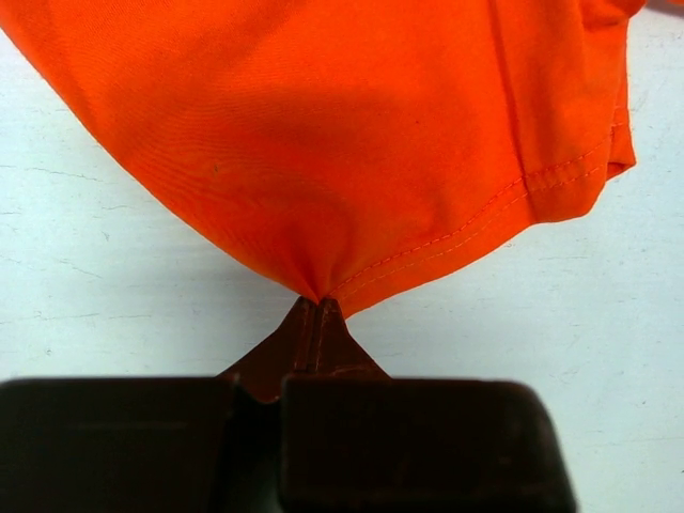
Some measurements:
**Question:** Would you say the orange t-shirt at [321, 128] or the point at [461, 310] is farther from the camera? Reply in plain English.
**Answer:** Comparing the orange t-shirt at [321, 128] with the point at [461, 310], the object at greater depth is the point at [461, 310].

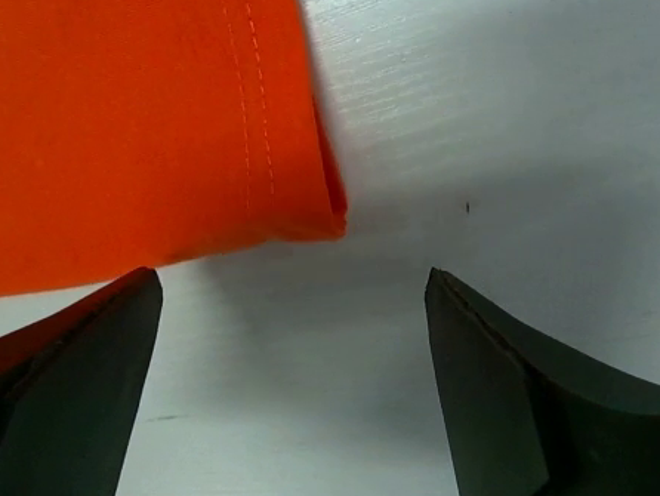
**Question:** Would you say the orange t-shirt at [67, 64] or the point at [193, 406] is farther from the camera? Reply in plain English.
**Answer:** Comparing the orange t-shirt at [67, 64] with the point at [193, 406], the object at greater depth is the point at [193, 406].

